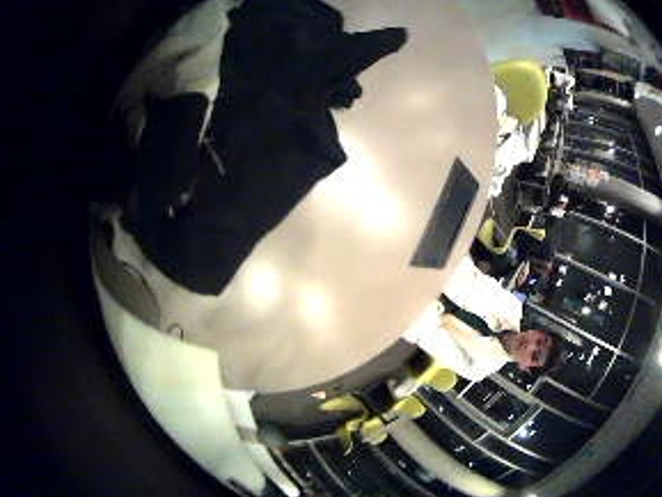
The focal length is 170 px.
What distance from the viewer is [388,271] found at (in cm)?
28.9

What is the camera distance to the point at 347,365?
14.99 inches

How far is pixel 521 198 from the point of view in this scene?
1658 millimetres

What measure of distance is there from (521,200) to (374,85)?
361.0 cm

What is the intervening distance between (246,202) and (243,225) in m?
0.022

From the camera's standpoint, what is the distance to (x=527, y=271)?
1.099 meters

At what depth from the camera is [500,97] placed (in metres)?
0.233

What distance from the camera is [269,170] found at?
0.155 m

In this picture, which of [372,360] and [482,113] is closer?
[482,113]

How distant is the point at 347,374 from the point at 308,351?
2.040 metres

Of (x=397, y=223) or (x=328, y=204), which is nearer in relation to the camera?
(x=328, y=204)

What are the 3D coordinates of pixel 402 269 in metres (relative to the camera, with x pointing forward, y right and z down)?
(0.300, 0.127, 0.041)

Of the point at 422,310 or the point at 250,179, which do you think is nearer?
the point at 250,179

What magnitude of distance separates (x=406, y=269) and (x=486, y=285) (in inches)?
23.07

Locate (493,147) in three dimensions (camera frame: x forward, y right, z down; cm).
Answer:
(24.5, 38.2, -25.1)

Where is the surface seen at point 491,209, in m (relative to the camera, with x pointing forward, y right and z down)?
(1.538, 2.050, -0.472)

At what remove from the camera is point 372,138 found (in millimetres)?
179

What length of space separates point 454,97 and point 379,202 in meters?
0.238

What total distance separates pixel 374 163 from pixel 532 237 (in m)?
2.415

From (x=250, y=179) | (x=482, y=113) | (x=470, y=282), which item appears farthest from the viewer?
(x=470, y=282)

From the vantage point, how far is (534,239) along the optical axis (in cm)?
104.8

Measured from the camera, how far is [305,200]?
0.639ft

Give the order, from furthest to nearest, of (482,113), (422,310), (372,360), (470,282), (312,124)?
(372,360)
(470,282)
(422,310)
(482,113)
(312,124)
